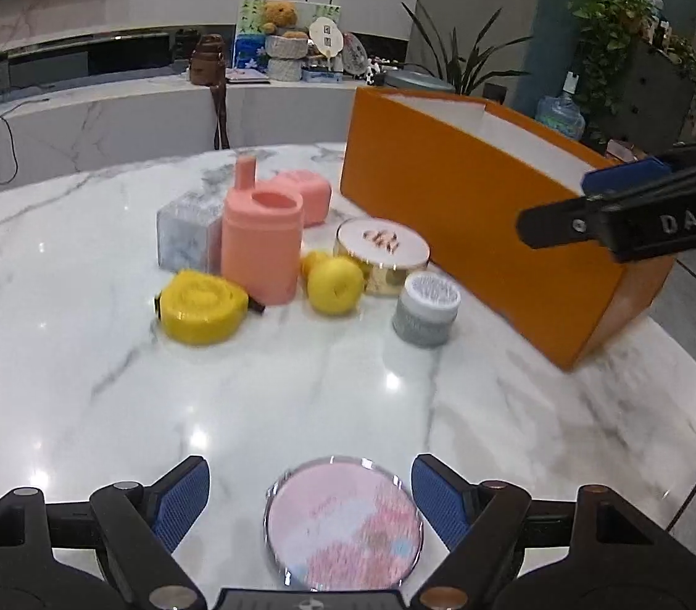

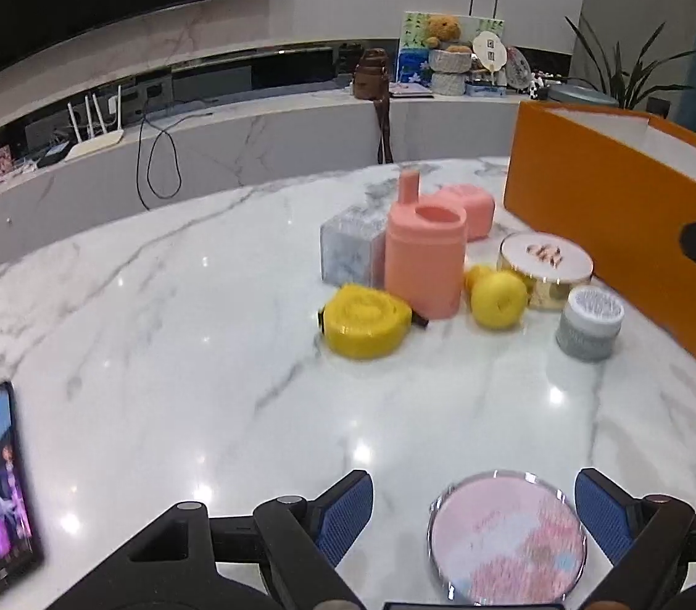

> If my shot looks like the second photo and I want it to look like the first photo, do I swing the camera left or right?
right
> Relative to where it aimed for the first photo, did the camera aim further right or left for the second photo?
left
